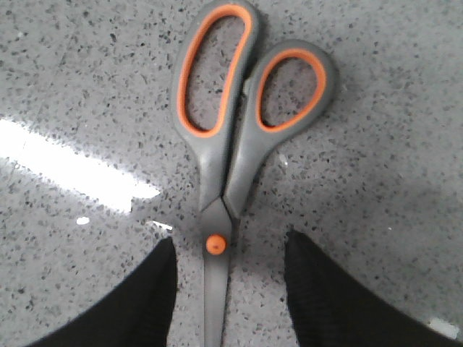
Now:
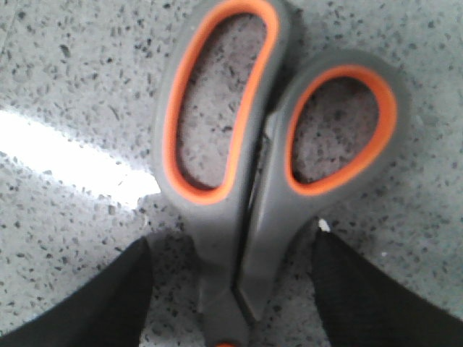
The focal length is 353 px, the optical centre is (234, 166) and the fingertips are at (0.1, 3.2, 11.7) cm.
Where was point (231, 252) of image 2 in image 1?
[221, 170]
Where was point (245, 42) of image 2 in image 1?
[231, 34]
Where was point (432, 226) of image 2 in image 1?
[355, 159]
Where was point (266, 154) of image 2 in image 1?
[244, 107]
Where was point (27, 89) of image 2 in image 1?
[87, 62]
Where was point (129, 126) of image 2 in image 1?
[154, 88]
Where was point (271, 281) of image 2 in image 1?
[247, 192]
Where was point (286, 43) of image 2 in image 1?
[257, 34]
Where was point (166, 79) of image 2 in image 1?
[179, 57]
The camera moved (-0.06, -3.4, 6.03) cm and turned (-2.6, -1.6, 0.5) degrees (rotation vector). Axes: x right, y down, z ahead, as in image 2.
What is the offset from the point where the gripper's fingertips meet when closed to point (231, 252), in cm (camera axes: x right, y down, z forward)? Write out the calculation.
Match in image 1: (221, 170)
Lens distortion: small
Without the rotation = (221, 170) rotated by (2.6, 1.6, -0.5) degrees = (231, 154)
Shift in y = 154 - 252 = -98 px
Pixels from centre = 154 - 166 = -12 px
Depth = (focal length * move down - pixels from centre * move ahead) / shift = (353 * (-3.4) - (-12) * 6.03) / (-98) = (-1200.2 - (-72.36)) / (-98) = -1127.84 / (-98) = 11.5 cm
Right of the camera = (x - centre x) * depth / focal length = (231 - 234) * 11.5 / 353 = -0.1 cm
Down from the camera = (y - centre y) * depth / focal length = (252 - 166) * 11.5 / 353 = 2.8 cm
Offset = (right, down, depth) - fingertips = (-0.1, 2.8, 11.5) - (0.1, 3.2, 11.7) = (-0.2, -0.4, -0.2) cm
Between the fingers? yes
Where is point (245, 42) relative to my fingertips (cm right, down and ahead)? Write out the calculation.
Match in image 1: (231, 34)
Lens distortion: small, but there's too little parallax to triangulate reliably
Depth by eye: about 11.8 cm
Right of the camera = (x - centre x) * depth / focal length = (245 - 234) * 11.8 / 353 = 0.4 cm
Down from the camera = (y - centre y) * depth / focal length = (42 - 166) * 11.8 / 353 = -4.1 cm
Offset = (right, down, depth) - fingertips = (0.4, -4.1, 11.8) - (0.1, 3.2, 11.7) = (0.3, -7.3, 0.1) cm
Between the fingers? no
